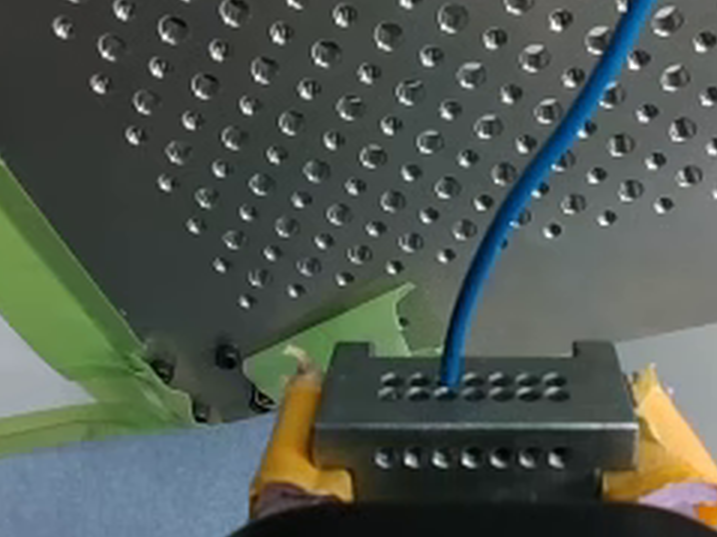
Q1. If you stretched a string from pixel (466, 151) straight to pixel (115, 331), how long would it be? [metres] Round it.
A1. Approximately 0.17 metres

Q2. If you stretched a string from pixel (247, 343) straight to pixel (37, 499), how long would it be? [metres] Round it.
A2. Approximately 0.17 metres

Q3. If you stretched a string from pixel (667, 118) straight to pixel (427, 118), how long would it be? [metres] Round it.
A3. Approximately 0.08 metres

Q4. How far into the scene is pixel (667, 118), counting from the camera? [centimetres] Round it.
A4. Approximately 29 centimetres

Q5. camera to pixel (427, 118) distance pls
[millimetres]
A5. Approximately 296 millimetres

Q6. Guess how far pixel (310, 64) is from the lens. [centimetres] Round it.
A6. Approximately 29 centimetres

